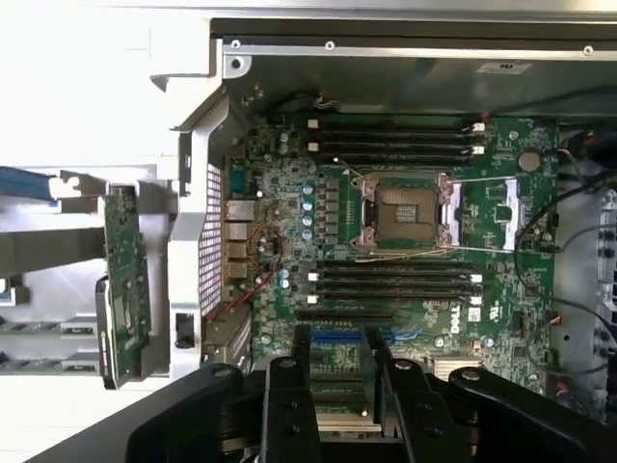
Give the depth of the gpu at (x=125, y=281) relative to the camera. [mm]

Roughly 312 millimeters

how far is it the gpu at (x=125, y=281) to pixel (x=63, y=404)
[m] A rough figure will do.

Roughly 0.18 meters

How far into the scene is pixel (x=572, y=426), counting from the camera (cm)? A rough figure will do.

Roughly 8 centimeters

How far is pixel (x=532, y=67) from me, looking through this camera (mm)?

Roughly 229 millimeters

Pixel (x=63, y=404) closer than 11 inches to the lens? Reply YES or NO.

NO

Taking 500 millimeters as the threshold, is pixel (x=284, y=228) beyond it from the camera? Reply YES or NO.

NO

